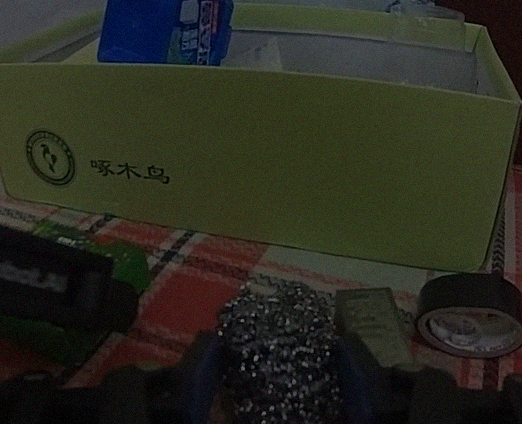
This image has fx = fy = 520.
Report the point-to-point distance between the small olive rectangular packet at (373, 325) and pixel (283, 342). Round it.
approx 6cm
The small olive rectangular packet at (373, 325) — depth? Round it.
Roughly 18cm from the viewpoint.
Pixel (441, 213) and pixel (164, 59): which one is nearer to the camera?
Pixel (441, 213) is closer.
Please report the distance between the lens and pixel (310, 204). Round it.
I'd say 24cm.
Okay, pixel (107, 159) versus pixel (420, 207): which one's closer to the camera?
Pixel (420, 207), by the look of it.
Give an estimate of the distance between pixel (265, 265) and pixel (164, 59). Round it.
My estimate is 12cm.
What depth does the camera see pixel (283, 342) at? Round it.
14cm or so.
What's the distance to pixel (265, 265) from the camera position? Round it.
24cm or so.
